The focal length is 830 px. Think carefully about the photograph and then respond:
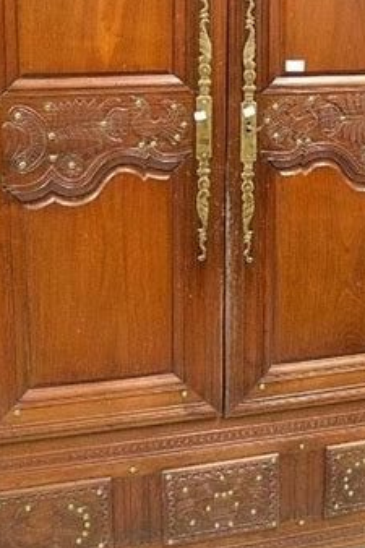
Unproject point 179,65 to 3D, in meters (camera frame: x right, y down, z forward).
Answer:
(-0.01, -0.42, 1.66)

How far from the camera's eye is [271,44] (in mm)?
1687

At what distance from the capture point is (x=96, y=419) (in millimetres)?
1797

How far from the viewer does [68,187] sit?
5.44 ft

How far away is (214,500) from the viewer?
1935 mm

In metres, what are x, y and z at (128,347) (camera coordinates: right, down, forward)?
(-0.11, 0.15, 1.79)

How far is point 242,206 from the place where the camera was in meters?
1.77

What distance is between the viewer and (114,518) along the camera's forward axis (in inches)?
74.0

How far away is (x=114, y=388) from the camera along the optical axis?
1796mm

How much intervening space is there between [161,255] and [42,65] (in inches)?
18.3

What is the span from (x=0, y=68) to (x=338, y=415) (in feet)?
3.57

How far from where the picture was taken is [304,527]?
2.03m

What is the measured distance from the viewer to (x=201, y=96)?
1673 millimetres

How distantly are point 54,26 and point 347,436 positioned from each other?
3.76 ft

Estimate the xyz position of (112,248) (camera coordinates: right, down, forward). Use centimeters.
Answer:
(-14, -5, 172)

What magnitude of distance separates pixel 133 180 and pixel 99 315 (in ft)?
0.95

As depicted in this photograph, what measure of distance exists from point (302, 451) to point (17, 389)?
0.67 m

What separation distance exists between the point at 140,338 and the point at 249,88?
575mm
